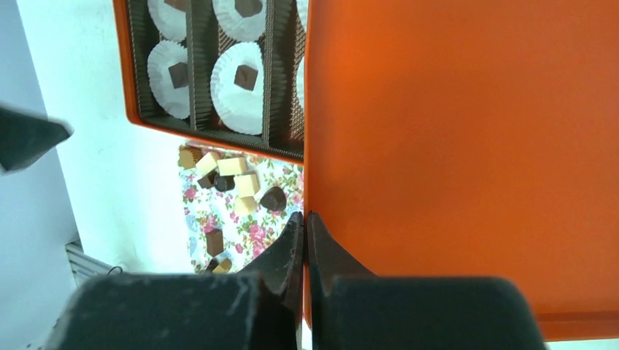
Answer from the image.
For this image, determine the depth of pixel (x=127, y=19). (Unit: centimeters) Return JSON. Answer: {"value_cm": 36.9}
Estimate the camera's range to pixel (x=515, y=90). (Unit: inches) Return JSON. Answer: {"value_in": 5.4}
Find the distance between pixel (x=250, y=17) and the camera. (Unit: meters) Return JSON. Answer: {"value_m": 0.324}
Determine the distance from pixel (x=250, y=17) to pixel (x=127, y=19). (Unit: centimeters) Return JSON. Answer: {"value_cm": 16.2}
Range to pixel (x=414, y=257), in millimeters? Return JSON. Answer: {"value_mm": 157}
